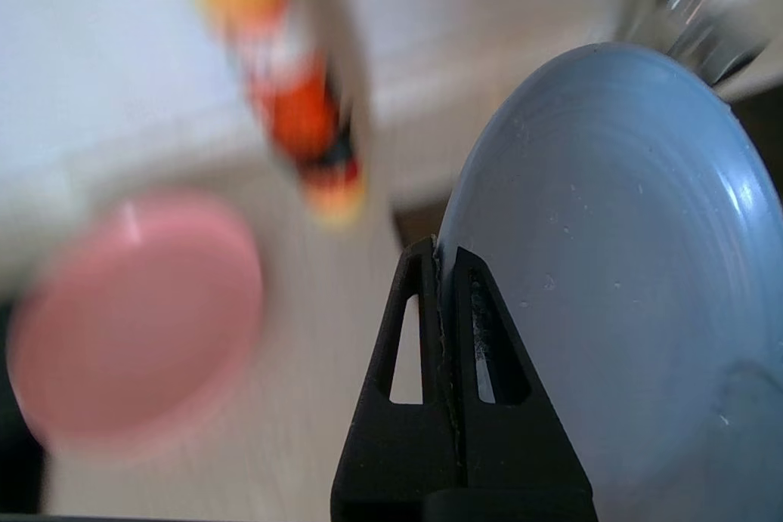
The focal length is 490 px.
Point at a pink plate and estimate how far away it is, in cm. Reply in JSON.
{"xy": [131, 318], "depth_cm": 40.8}
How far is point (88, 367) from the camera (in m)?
0.39
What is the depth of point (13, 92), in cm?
39.3
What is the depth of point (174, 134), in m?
0.45
